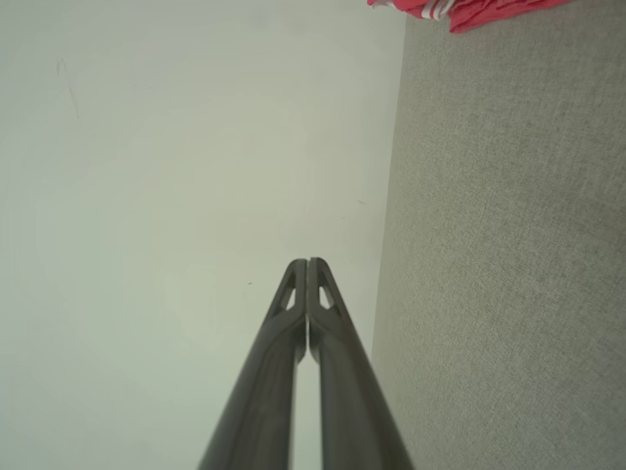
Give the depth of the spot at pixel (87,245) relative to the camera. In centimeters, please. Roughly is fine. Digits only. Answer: 45
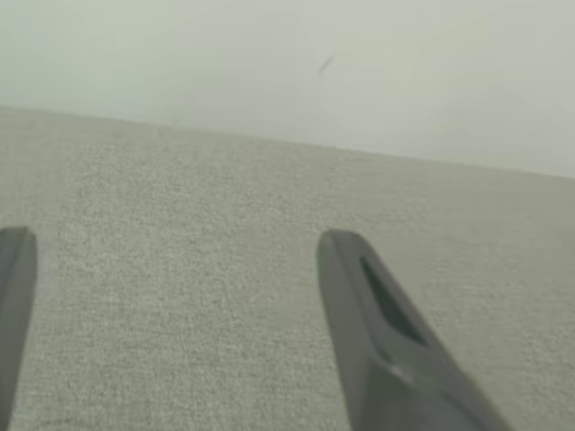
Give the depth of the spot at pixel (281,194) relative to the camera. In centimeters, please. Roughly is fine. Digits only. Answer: 37
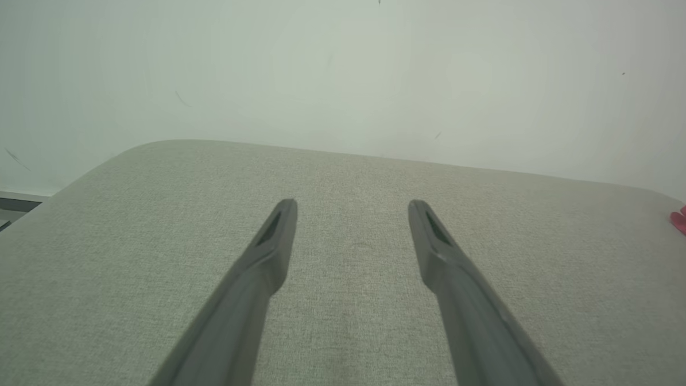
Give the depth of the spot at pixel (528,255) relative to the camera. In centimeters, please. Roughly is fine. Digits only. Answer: 29
